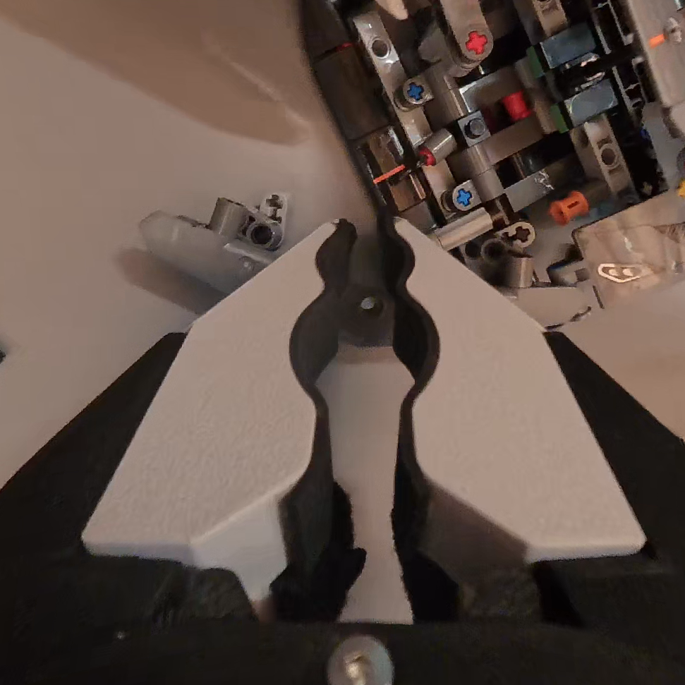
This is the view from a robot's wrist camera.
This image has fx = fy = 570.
What's the depth of the surface at 408,470 in this frame, in inches? Roughly is fine. Just the number.
Answer:
3
What's the depth of the surface at 209,153 in this frame, in inches? Roughly is fine. Just the number.
Answer:
6
What's the depth of the surface at 88,334 in this frame, in inches? Roughly is fine. Just the number.
Answer:
6
What's the depth of the surface at 166,248 in this frame, in inches? Roughly is fine. Just the number.
Answer:
5
What's the depth of the surface at 566,173 in this frame, in inches? Roughly is fine. Just the number.
Answer:
6
What's the depth of the surface at 1,301 in this frame, in inches? Roughly is fine. Just the number.
Answer:
6
What distance separates the surface at 276,516 from the camera, in inches? Roughly is fine. Just the number.
Answer:
3
how far away is the surface at 408,470 from the surface at 566,173
Give it in inches. Roughly is fine. Just the number.
Answer:
5
